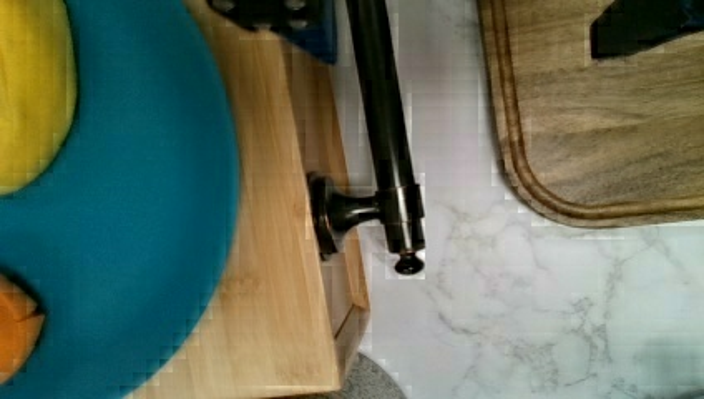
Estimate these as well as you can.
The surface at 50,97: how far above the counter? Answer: approx. 15.4 cm
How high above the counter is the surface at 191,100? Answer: approx. 14.5 cm
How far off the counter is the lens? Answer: approx. 36.5 cm
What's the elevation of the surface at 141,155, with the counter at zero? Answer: approx. 13.4 cm
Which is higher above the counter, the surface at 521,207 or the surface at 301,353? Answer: the surface at 301,353
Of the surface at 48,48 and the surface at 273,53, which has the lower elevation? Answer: the surface at 273,53
